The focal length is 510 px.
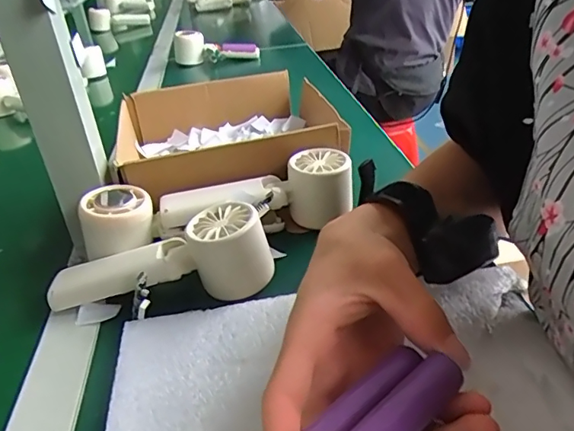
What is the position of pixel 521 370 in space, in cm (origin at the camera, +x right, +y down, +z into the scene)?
(13.1, 8.7, 28.5)

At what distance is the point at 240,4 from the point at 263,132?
4.095 feet

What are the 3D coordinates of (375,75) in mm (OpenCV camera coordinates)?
(228, -362, 1314)

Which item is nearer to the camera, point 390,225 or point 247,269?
point 390,225

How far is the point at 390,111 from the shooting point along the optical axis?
135.8 cm

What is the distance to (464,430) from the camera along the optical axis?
0.200m

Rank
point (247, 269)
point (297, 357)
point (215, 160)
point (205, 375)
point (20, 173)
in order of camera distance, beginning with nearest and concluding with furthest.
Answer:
point (297, 357) → point (205, 375) → point (247, 269) → point (215, 160) → point (20, 173)

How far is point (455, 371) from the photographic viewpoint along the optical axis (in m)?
0.214

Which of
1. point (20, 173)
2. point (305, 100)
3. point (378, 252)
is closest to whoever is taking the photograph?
point (378, 252)

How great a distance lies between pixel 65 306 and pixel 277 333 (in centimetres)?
16.4

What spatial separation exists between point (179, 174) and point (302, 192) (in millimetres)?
109

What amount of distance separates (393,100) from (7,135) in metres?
0.911

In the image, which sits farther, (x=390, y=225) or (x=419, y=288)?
(x=390, y=225)

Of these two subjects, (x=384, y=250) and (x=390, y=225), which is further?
(x=390, y=225)

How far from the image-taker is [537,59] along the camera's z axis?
26.2 centimetres

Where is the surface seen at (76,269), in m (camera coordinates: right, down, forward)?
(-0.163, 0.042, 0.396)

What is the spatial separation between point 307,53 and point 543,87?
2.904ft

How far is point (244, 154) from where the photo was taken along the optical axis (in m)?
0.455

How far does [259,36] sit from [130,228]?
6.814ft

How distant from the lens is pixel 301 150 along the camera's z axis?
456 millimetres

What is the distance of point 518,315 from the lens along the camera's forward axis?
0.331 m

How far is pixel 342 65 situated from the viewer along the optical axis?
1371mm

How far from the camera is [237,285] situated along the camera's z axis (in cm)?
36.3
